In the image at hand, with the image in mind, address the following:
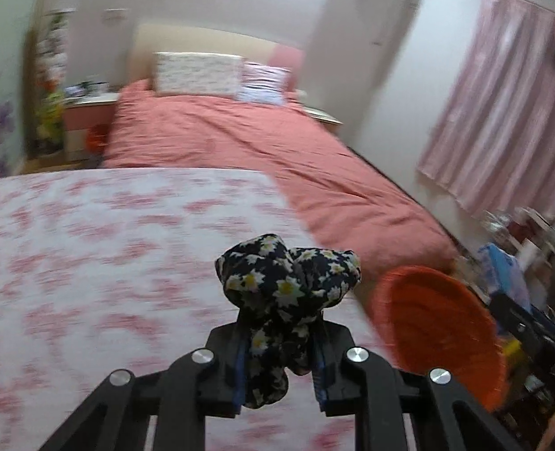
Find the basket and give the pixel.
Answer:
[438, 327]

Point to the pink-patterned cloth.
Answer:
[59,282]

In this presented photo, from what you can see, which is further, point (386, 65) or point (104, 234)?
point (386, 65)

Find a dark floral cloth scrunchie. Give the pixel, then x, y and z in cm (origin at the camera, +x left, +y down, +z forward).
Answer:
(287,287), at (-0.3, 2.1, 9.2)

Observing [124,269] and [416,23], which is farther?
[416,23]

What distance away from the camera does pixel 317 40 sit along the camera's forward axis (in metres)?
2.185

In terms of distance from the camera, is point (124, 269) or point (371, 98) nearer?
point (124, 269)

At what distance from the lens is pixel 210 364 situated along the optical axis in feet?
0.228

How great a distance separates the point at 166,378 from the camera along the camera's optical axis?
0.203 ft

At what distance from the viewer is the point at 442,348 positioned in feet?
1.384

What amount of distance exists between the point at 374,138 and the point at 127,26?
9.052ft

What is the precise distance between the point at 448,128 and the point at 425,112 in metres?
0.357

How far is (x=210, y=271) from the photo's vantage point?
28.9 cm

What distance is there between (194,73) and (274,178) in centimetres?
127.2

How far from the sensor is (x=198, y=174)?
44.5cm

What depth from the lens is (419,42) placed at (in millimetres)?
2210

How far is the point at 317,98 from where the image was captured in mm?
2619

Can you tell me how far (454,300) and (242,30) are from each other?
7.801 ft

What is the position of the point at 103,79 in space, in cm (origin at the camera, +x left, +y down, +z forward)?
(134.6, -114.9, 159.8)

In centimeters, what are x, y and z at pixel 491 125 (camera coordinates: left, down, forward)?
(-183.4, -89.0, 171.5)
